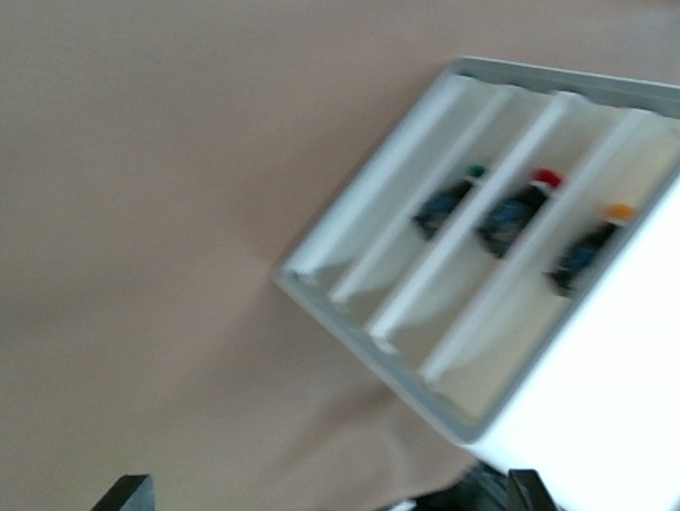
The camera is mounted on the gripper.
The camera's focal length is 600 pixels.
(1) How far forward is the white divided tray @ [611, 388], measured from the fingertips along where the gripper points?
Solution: about 10 inches
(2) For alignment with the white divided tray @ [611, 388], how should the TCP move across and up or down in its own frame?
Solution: right: 7 inches and down: 2 inches
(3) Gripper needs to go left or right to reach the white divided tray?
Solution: right
